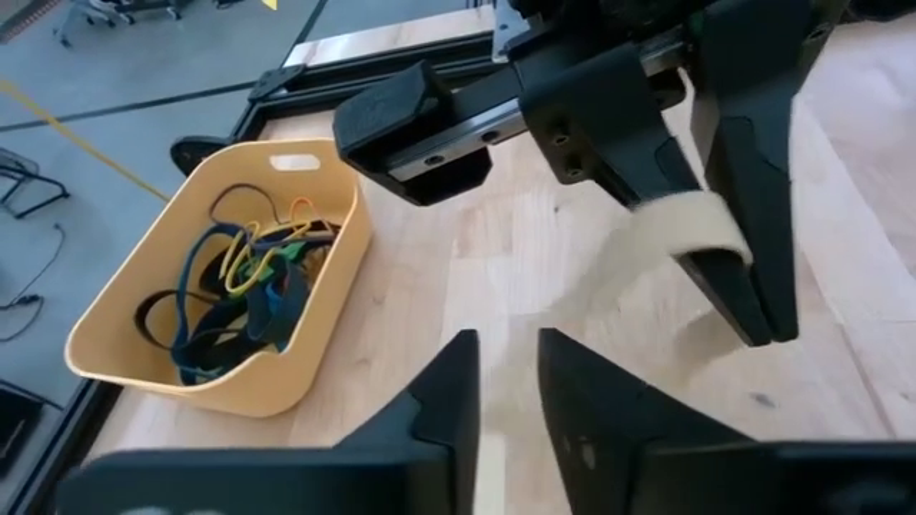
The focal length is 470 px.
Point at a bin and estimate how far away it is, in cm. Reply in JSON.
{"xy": [309, 322], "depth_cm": 29.1}
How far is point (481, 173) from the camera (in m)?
0.17
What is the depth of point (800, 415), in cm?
23.2
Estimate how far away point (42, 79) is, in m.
3.34
